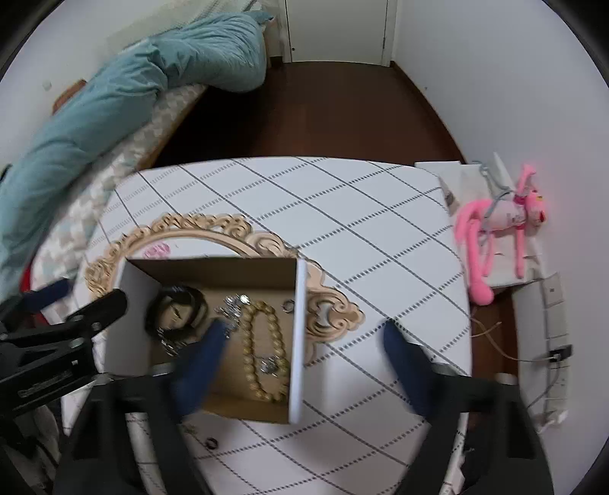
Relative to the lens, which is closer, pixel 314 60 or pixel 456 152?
pixel 456 152

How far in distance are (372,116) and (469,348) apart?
4.096 ft

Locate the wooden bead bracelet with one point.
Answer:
[263,354]

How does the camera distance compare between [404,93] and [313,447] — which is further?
[404,93]

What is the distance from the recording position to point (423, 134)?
1008 mm

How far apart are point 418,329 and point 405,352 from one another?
0.152 meters

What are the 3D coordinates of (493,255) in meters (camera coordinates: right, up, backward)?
(0.523, 0.009, -0.490)

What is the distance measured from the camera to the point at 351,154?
0.938 metres

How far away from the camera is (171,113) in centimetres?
48.7

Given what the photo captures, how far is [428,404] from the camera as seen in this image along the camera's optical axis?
2.38 inches

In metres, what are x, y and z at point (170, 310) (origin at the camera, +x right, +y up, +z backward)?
(-0.149, -0.058, -0.230)

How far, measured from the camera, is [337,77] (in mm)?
1319

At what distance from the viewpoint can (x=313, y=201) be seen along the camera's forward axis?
281 millimetres

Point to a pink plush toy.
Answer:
(505, 214)

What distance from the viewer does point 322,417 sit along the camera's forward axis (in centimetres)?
18.2

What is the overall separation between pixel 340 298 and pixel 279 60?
2181mm

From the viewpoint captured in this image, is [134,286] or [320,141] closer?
[134,286]

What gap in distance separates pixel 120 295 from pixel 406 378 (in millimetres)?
162

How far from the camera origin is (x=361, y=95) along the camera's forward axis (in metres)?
1.184
